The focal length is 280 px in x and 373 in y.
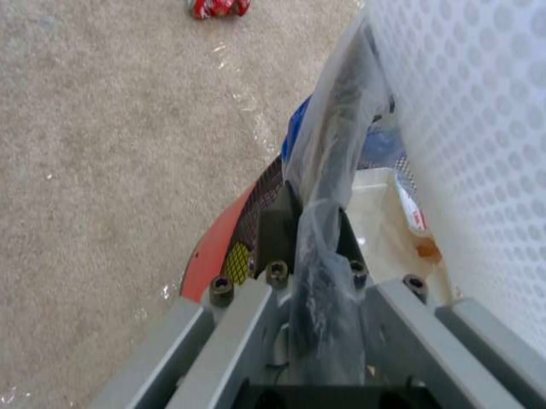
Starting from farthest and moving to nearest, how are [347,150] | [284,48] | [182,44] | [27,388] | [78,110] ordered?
[284,48]
[182,44]
[78,110]
[27,388]
[347,150]

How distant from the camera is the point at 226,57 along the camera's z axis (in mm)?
554

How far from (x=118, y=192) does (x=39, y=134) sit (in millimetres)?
112

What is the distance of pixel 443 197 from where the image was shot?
0.417 ft

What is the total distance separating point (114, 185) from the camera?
15.07 inches

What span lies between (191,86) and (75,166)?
0.690ft

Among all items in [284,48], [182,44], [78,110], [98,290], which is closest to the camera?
[98,290]

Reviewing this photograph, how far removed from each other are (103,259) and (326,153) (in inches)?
13.08

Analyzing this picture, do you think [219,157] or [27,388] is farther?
[219,157]

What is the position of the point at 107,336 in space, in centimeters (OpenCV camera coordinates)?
(-19.2, 11.7, 32.3)

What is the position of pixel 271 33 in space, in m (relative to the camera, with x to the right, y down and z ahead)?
(-0.002, -0.291, 0.639)

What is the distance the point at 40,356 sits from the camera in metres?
0.293

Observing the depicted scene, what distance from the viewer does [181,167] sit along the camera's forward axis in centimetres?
43.4

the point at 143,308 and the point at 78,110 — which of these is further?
the point at 78,110

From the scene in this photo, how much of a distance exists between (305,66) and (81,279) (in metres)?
0.540

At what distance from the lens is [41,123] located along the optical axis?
1.212 ft

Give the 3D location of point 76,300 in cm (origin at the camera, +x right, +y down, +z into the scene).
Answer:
(-22.7, 8.6, 32.2)

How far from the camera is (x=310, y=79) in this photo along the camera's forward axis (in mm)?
643

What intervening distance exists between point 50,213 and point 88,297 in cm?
9.3

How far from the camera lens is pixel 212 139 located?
475mm

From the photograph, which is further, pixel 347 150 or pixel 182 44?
pixel 182 44

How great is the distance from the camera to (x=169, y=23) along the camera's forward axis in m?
0.521

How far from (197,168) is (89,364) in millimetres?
239
